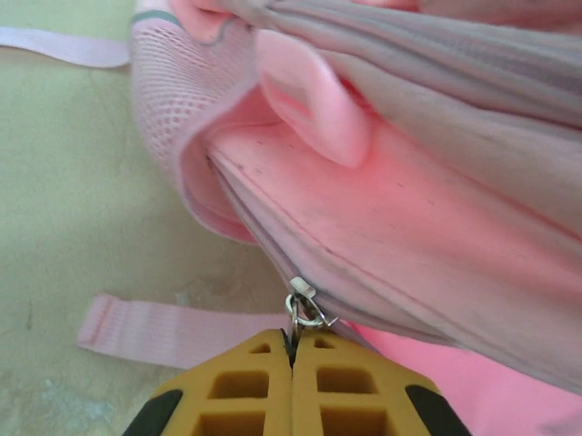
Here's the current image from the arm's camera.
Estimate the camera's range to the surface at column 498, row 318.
The depth is 66 mm.
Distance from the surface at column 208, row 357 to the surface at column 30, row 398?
Approximately 80 mm.
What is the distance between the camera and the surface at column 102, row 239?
About 193 mm.
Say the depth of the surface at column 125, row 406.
The camera is 167 mm from the surface at column 125, row 406.
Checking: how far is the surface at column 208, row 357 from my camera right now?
Close to 182 mm.
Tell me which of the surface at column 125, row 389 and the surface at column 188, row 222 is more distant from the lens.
I think the surface at column 188, row 222.
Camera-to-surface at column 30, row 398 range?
It's 160 mm away.
